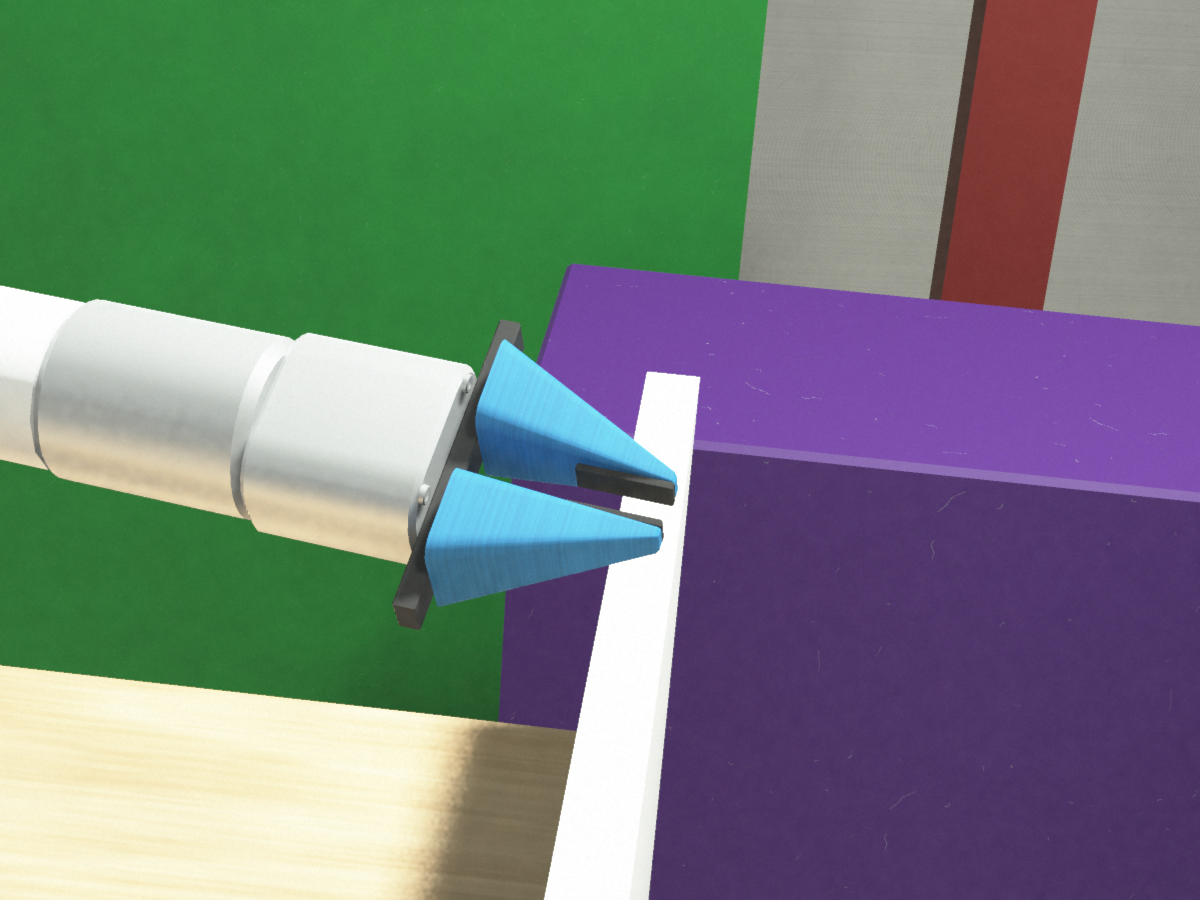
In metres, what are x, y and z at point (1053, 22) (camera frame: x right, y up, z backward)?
(0.371, 0.350, -1.659)

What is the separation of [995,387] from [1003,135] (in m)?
0.539

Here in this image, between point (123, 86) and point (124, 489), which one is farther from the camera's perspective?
point (123, 86)

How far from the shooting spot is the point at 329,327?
1.571 m

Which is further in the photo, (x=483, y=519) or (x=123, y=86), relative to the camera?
(x=123, y=86)

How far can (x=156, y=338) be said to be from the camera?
0.515m

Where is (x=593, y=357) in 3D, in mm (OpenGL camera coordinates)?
(-4, 56, -1225)

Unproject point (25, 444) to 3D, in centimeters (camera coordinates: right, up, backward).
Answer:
(-14.8, 0.1, -52.3)

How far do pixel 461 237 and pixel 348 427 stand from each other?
103.7 cm

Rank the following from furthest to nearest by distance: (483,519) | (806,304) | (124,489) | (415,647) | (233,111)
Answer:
(415,647) → (233,111) → (806,304) → (124,489) → (483,519)

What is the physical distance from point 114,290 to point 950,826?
0.771 metres

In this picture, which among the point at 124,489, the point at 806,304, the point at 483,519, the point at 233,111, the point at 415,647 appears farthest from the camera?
the point at 415,647

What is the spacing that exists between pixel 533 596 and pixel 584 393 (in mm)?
122

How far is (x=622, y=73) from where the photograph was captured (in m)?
1.460

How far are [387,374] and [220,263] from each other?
1.079m

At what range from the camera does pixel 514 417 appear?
0.507 m

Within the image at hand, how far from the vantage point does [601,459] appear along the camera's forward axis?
1.662 feet

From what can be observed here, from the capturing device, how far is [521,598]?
3.882 feet

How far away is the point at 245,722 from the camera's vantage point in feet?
2.676

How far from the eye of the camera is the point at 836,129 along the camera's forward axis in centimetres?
288.9

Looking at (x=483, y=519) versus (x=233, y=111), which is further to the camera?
(x=233, y=111)

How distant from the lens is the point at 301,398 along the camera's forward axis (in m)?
0.509

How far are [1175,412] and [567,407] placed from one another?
2.569 feet
